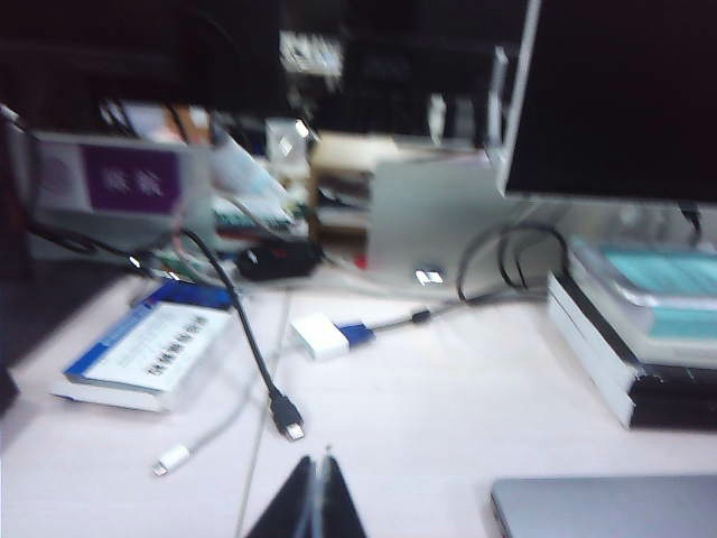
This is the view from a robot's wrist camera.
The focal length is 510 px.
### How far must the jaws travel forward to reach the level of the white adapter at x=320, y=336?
36.2 cm

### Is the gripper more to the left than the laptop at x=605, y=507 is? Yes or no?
yes

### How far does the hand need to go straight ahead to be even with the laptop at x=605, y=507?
16.4 cm

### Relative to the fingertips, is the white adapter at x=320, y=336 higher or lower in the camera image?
higher

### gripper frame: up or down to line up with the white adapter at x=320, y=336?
down

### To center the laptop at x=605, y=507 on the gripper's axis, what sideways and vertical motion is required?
17.0 cm to the right, 23.2 cm down

